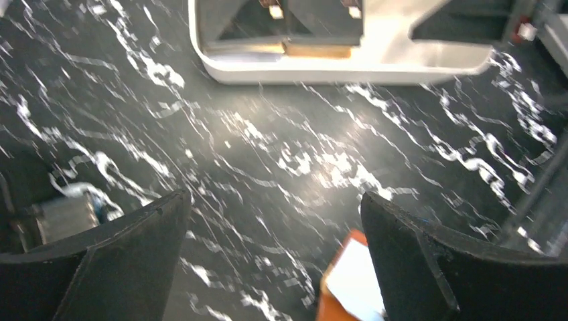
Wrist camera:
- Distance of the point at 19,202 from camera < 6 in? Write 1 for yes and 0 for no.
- 0
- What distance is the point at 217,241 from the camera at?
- About 370 mm from the camera.
